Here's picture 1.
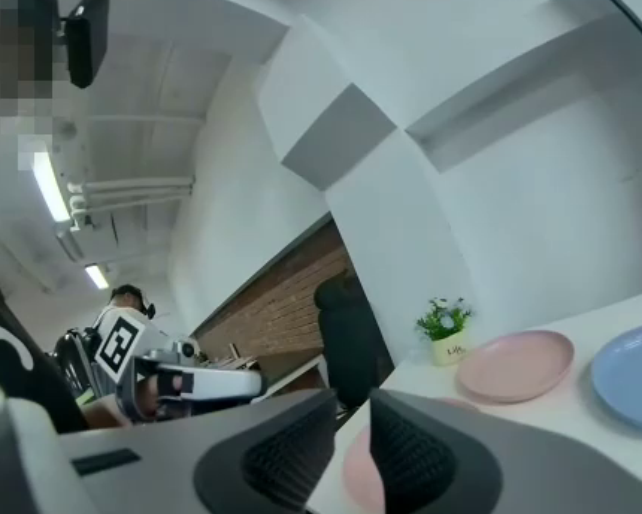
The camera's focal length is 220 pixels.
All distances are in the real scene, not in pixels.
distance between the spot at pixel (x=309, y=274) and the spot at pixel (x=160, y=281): 211.2 inches
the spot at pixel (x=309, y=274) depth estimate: 56.7 inches
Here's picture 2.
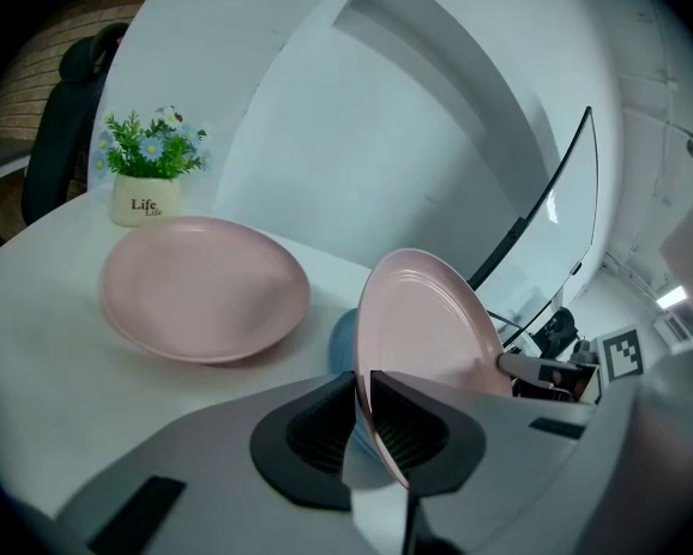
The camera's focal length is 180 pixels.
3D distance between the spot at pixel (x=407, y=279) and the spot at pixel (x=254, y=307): 7.4 inches
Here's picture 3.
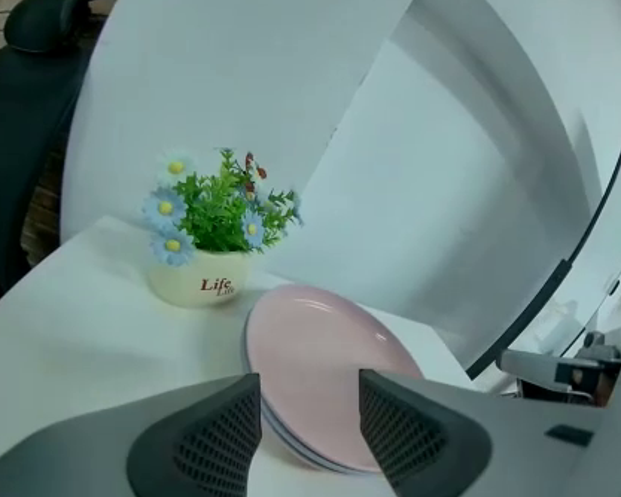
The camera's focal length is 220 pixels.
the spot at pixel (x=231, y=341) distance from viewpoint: 9.2 inches
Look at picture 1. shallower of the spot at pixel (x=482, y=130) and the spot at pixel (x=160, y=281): The spot at pixel (x=482, y=130)
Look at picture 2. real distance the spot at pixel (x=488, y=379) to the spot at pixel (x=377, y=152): 24.1 inches
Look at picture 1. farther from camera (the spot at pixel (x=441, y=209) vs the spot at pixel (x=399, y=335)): The spot at pixel (x=399, y=335)
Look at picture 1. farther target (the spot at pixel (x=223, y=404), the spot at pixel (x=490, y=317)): The spot at pixel (x=490, y=317)
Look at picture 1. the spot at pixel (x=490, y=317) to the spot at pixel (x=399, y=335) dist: 13.4 inches
